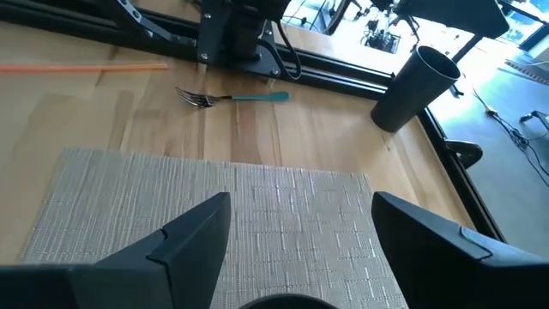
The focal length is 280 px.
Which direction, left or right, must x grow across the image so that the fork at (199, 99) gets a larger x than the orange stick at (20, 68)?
right
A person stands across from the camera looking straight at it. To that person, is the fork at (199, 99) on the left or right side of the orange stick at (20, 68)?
left
